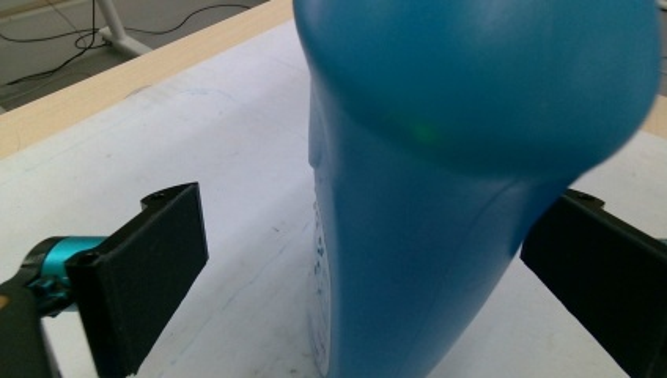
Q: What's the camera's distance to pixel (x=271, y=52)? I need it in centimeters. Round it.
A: That's 35 centimeters.
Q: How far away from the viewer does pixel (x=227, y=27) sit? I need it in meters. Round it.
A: That's 0.42 meters.
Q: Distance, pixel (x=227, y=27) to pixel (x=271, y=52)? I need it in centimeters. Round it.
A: 11 centimeters or so.
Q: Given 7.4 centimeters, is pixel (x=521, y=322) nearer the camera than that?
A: No.
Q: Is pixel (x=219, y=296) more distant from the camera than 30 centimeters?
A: No.
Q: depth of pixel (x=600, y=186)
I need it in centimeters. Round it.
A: 25 centimeters, roughly.
